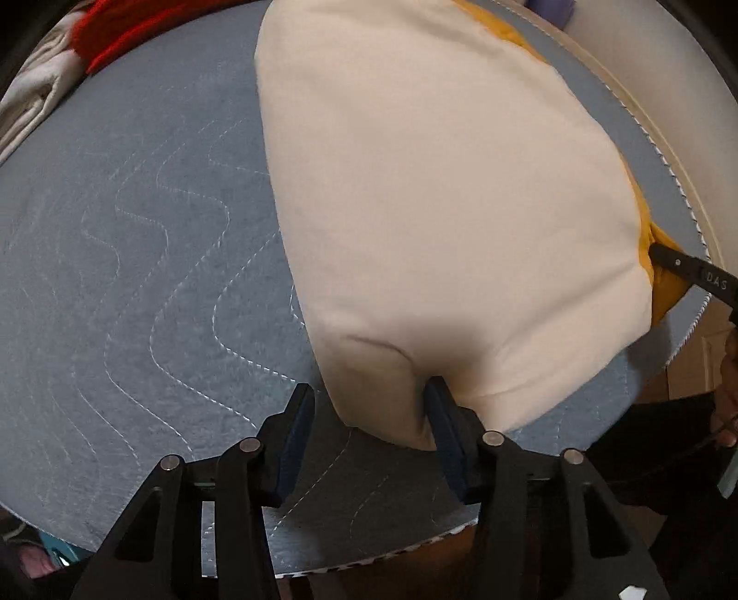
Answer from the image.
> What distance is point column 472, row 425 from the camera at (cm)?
Estimated at 8.4 centimeters.
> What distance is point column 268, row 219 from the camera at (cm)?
Estimated at 17.7 centimeters.
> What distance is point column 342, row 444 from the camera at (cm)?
Estimated at 15.7 centimeters.
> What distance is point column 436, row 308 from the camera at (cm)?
Estimated at 11.0 centimeters.
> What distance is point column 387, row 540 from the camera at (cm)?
Estimated at 14.3 centimeters.
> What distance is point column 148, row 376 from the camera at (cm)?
Estimated at 14.2 centimeters.
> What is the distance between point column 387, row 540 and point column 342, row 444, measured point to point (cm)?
approx 7.8 centimeters
